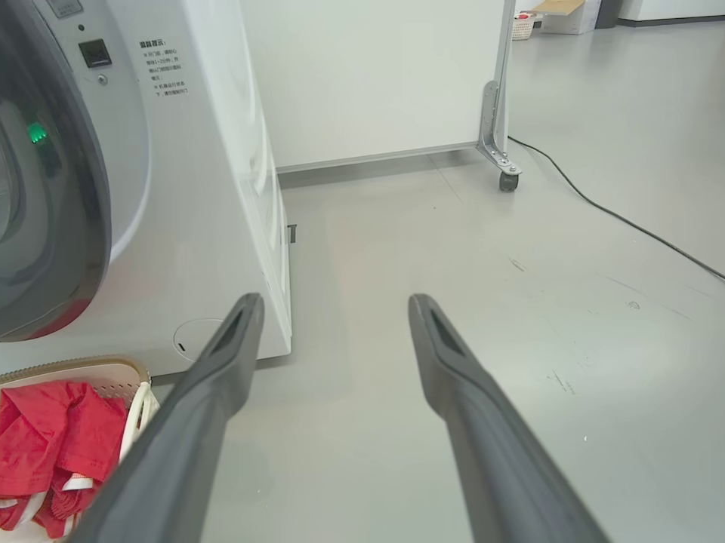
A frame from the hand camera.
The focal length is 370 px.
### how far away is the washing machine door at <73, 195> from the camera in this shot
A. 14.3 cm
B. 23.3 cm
B.

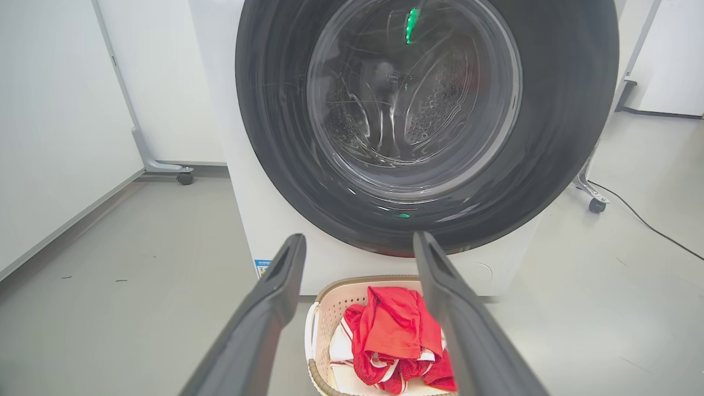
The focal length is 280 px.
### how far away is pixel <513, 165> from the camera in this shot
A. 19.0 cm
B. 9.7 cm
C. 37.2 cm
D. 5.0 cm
C.

